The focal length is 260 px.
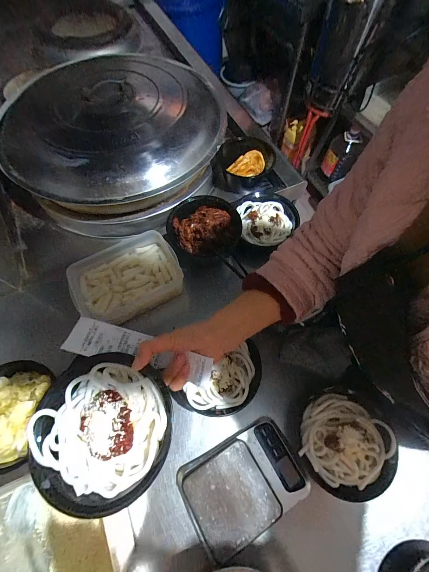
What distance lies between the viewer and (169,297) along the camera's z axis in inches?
23.36

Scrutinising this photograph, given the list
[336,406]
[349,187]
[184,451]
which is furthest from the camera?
[184,451]

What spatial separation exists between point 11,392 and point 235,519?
427 mm

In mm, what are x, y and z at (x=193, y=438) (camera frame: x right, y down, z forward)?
(-52, 380, 655)

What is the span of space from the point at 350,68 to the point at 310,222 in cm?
152.8

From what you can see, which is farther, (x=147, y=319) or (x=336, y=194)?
(x=147, y=319)

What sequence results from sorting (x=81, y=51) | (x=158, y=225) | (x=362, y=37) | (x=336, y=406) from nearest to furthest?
(x=336, y=406)
(x=158, y=225)
(x=81, y=51)
(x=362, y=37)

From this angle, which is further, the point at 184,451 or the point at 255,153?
the point at 255,153

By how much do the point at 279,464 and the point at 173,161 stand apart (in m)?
0.69

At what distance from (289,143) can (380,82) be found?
0.74 m

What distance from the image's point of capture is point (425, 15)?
3.707 feet

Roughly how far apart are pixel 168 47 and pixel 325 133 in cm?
100.4

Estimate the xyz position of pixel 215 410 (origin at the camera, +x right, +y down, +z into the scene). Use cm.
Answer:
(0.1, 23.0, 48.4)

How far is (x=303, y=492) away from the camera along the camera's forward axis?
45.6 cm

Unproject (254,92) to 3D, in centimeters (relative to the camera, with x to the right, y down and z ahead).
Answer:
(35.5, -170.7, 230.9)

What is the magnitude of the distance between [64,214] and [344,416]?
0.83 m

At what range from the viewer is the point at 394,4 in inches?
42.31

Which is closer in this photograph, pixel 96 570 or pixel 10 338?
pixel 96 570

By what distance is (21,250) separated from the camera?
720mm

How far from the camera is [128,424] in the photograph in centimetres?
30.4

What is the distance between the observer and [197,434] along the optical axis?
2.166 ft

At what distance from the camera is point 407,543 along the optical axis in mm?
443

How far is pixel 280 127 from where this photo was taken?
6.785 feet
